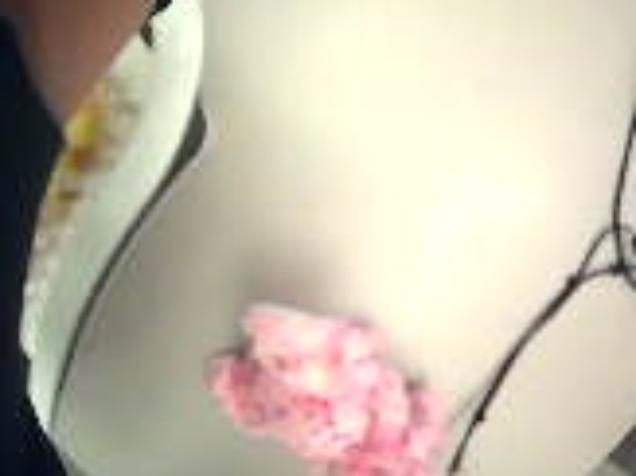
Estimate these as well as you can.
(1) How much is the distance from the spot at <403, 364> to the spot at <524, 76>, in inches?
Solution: Roughly 10.3 inches
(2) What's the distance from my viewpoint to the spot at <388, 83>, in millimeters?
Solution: Roughly 200 millimeters
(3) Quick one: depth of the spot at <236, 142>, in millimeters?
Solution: Roughly 205 millimeters
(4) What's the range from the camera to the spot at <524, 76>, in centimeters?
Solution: Roughly 19.8 centimeters
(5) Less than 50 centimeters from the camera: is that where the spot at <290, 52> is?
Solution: Yes
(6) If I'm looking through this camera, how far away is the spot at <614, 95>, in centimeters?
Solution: Roughly 19.9 centimeters
